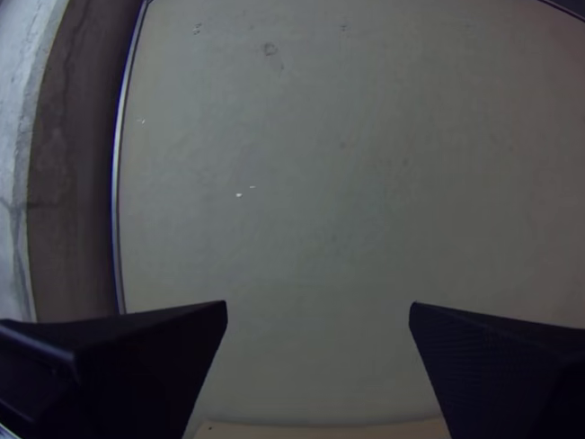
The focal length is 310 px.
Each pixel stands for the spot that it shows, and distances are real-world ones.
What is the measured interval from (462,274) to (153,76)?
0.75 metres

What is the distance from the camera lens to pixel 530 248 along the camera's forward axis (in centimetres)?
50.3

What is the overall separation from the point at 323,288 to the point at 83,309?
48.0 cm

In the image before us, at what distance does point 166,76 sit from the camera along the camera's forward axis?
56.3 cm

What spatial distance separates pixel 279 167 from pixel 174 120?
234 mm

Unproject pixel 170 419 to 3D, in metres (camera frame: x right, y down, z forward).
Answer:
(-0.033, 0.051, 0.064)

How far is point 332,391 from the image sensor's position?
1.783ft

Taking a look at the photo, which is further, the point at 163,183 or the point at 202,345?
the point at 163,183

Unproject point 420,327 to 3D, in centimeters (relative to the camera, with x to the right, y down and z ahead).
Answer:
(4.3, 3.6, 9.4)

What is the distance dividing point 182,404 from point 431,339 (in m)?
0.08

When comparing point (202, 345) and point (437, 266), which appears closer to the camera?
point (202, 345)

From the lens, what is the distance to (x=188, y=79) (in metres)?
0.56

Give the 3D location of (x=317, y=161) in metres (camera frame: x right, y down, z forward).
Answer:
(0.044, -0.103, 0.543)

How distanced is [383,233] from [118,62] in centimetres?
68.2

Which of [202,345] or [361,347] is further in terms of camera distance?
[361,347]

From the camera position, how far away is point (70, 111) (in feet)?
1.49

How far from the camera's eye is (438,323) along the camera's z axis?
81mm

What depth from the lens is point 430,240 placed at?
1.727 feet

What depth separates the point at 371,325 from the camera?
0.54 m

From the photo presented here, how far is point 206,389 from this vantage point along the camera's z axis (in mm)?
566

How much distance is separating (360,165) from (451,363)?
1.611 ft
